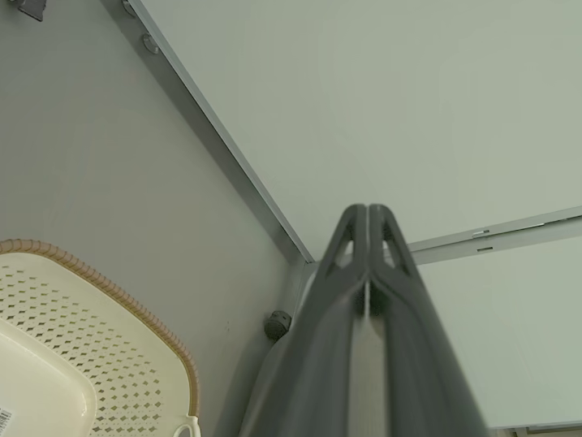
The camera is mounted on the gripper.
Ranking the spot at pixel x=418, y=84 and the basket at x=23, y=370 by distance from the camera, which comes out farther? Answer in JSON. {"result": "spot at pixel x=418, y=84"}
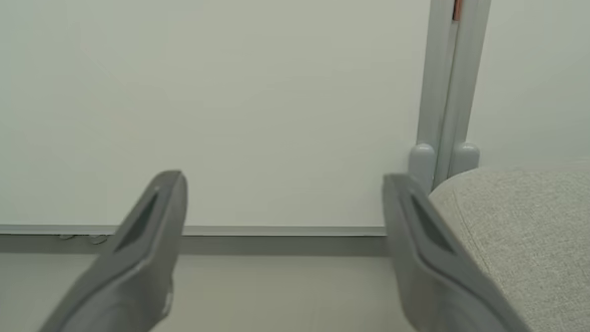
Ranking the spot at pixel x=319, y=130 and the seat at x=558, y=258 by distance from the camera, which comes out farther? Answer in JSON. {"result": "spot at pixel x=319, y=130"}
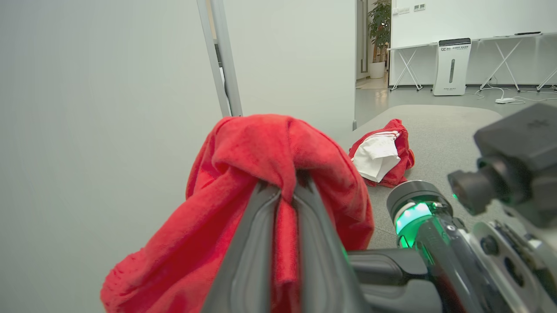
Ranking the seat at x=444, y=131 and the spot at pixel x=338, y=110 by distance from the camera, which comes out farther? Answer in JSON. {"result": "spot at pixel x=338, y=110"}
